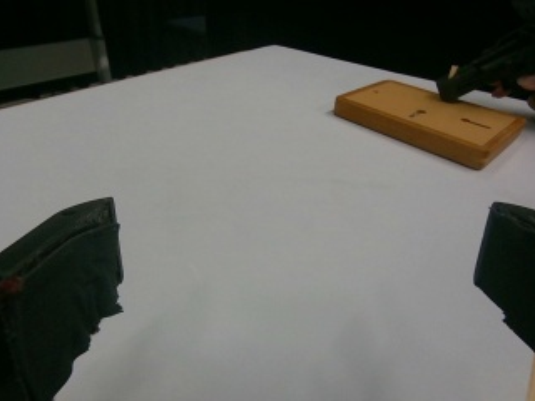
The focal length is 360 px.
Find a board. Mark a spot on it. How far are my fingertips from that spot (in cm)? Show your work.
Where the fingertips would meet: at (297, 221), depth ≈ 11.2 cm
Board: at (427, 122), depth ≈ 36.1 cm
Ahead = object depth - fingertip depth = 36.1 - 11.2 = 24.9 cm
Right of the fingertips ≈ 15.4 cm
Down from the fingertips ≈ -8.4 cm
Straight-line distance = sqrt(ahead^2 + right^2 + down^2) = sqrt(24.9^2 + 15.4^2 + (-8.4)^2) = 30.5 cm
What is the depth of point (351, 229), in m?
0.250
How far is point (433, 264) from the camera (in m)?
0.225
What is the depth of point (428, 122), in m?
0.362
